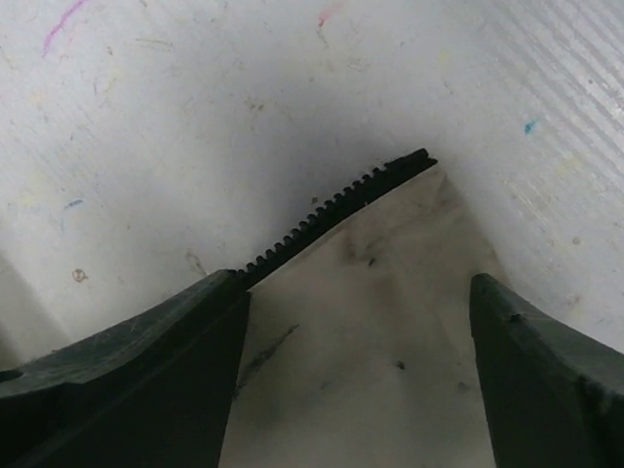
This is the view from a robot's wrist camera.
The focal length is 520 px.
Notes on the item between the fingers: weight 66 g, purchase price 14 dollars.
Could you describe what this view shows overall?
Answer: Two dark gripper fingers reach in from the bottom of the view, on either side of a greyish-brown, fabric-like piece with a black toothed strip along one edge. It lies on a scuffed whitish surface dotted with small coloured marks and specks.
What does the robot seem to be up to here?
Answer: Reaching for or handling a fabric-like item
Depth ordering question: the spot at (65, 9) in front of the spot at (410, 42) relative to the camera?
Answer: no
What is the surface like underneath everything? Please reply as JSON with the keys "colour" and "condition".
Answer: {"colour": "whitish", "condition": "scuffed, with specks and small coloured marks"}
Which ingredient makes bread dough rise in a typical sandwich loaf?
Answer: Yeast
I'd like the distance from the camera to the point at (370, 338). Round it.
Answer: Roughly 16 cm from the viewpoint.
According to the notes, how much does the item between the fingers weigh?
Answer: The item weighs 66 g.
